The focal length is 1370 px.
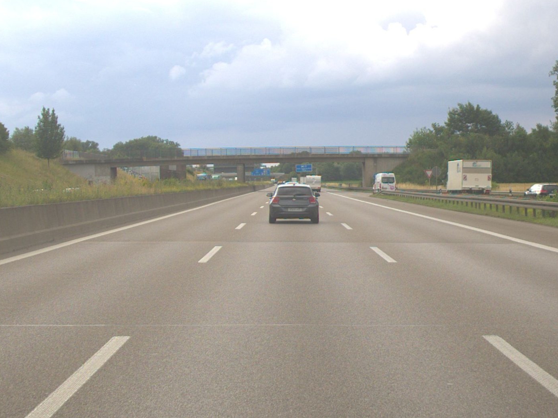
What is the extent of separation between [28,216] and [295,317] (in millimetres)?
16280

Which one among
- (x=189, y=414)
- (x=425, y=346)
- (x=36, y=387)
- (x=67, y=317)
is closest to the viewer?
(x=189, y=414)

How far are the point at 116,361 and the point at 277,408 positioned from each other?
2.59m

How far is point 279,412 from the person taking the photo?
886cm

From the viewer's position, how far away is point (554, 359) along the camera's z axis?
11606 millimetres

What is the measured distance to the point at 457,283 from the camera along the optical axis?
1961 centimetres

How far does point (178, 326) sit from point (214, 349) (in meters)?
1.89

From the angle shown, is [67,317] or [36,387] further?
[67,317]

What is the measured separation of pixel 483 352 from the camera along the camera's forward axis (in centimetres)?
1210

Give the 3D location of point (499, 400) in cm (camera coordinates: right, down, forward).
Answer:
(153, 132, 954)

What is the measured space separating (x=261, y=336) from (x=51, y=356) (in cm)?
227

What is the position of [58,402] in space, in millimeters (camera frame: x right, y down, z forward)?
(-1479, 1297, 9264)

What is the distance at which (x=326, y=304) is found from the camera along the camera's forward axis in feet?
54.1

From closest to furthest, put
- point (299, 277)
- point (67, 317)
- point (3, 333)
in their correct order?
1. point (3, 333)
2. point (67, 317)
3. point (299, 277)

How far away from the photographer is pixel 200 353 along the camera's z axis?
1190 cm

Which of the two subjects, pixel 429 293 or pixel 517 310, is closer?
pixel 517 310

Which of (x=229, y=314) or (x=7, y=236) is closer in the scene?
(x=229, y=314)

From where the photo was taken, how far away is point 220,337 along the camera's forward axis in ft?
42.9

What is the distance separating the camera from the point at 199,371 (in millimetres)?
10819

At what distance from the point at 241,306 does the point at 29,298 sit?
115 inches

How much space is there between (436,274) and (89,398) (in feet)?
41.4

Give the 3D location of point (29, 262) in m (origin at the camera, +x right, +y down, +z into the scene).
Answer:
(-4.44, 0.95, 24.60)

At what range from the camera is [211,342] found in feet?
41.6
